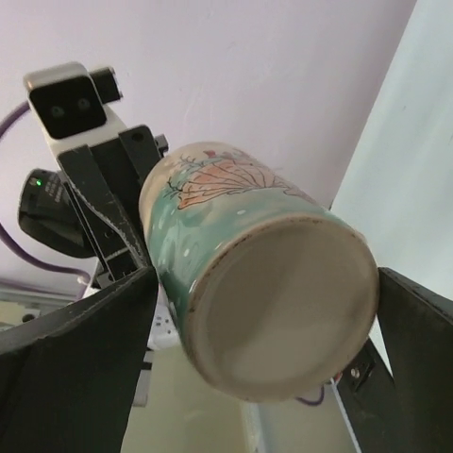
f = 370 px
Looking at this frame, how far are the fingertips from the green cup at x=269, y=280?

~1.2 inches

